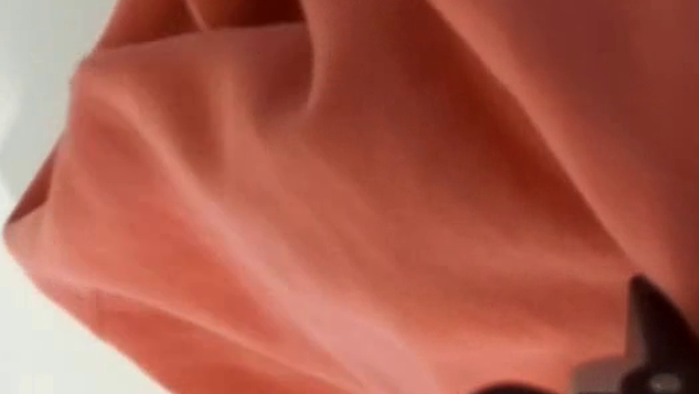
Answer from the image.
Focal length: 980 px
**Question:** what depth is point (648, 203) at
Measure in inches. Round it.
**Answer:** 6

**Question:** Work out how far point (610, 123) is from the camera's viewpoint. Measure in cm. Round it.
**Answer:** 15

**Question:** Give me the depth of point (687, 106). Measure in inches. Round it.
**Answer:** 6

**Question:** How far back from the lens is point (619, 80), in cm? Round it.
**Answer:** 15

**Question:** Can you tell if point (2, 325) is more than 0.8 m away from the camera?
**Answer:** no

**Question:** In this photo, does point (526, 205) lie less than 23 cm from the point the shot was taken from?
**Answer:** yes

